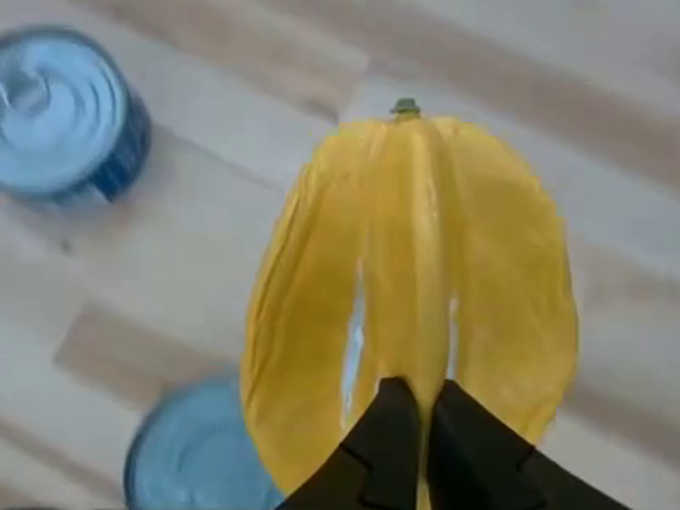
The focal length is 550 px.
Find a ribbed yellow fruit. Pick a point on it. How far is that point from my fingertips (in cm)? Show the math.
Where the fingertips would meet: at (419, 401), depth ≈ 10.9 cm
Ribbed yellow fruit: at (409, 305), depth ≈ 10.8 cm
Forward = object depth - fingertip depth = 10.8 - 10.9 = -0.1 cm
Right of the fingertips ≈ -0.2 cm
Down from the fingertips ≈ -1.9 cm
Distance = √(forward² + right² + down²) = √((-0.1)² + (-0.2)² + (-1.9)²) = 1.9 cm
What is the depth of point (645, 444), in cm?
26.6
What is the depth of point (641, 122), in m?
0.294
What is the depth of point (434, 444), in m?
0.085
